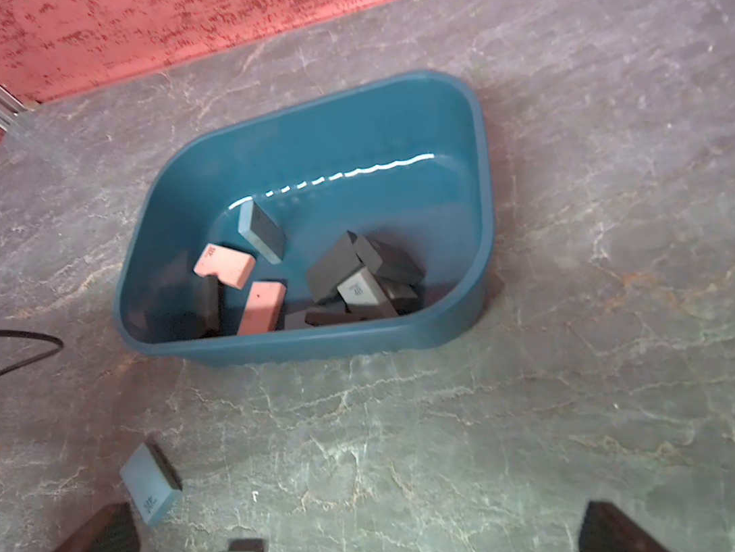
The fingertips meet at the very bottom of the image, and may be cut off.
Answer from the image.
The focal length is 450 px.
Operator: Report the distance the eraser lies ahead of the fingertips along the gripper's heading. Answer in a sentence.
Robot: Along the tool axis, the eraser sits beyond the tool tip by 14.3 centimeters.
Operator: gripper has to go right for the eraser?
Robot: No
